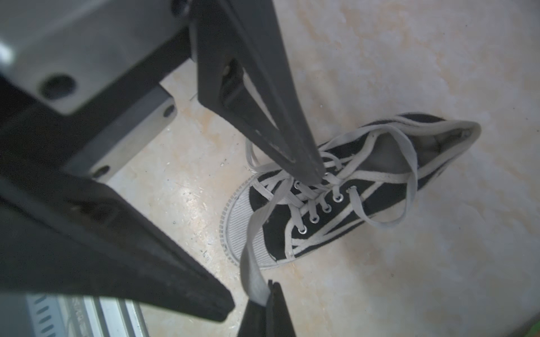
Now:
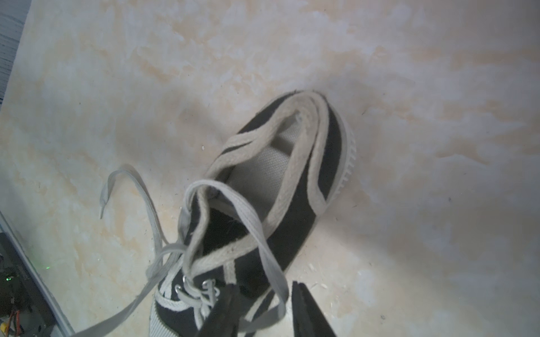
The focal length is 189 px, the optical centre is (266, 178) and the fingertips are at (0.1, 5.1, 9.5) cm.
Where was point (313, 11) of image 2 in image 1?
[441, 78]
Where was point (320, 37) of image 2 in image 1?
[437, 96]
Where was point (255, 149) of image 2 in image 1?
[424, 132]
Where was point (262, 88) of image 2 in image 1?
[386, 98]
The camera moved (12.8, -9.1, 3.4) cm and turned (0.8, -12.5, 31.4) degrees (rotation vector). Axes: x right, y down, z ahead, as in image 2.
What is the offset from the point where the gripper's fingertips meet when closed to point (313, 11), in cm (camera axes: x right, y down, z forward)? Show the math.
Same point in image 1: (441, 78)
Lens distortion: small
Without the rotation = (441, 78) rotated by (-0.8, 12.5, -31.4) degrees = (427, -45)
Disparity in x = 427 − 313 = 114 px
Pixels from centre = 427 − 266 = 161 px
Depth = (focal length × move right − pixels from centre × move ahead) ÷ disparity = (189 × 12.8 − 161 × 3.4) ÷ 114 = (2419.2 − 547.4) ÷ 114 = 1871.8 ÷ 114 = 16.4 cm
Right of the camera ≈ 4.1 cm
Down from the camera ≈ -13.6 cm
From the fingertips = (right, down, depth) − fingertips = (4.1, -13.6, 16.4) − (0.1, 5.1, 9.5) = (4.0, -18.7, 6.9) cm
Would the fingertips close on that exact spot? no
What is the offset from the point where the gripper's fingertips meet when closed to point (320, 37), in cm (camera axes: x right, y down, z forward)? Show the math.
Same point in image 1: (437, 96)
Lens distortion: small
Without the rotation = (437, 96) rotated by (-0.8, 12.5, -31.4) degrees = (435, -25)
Disparity in x = 435 − 320 = 115 px
Pixels from centre = 435 − 266 = 169 px
Depth = (focal length × move right − pixels from centre × move ahead) ÷ disparity = (189 × 12.8 − 169 × 3.4) ÷ 115 = (2419.2 − 574.6) ÷ 115 = 1844.6 ÷ 115 = 16.0 cm
Right of the camera ≈ 4.6 cm
Down from the camera ≈ -11.2 cm
From the fingertips = (right, down, depth) − fingertips = (4.6, -11.2, 16.0) − (0.1, 5.1, 9.5) = (4.5, -16.3, 6.5) cm
Would the fingertips close on that exact spot? no
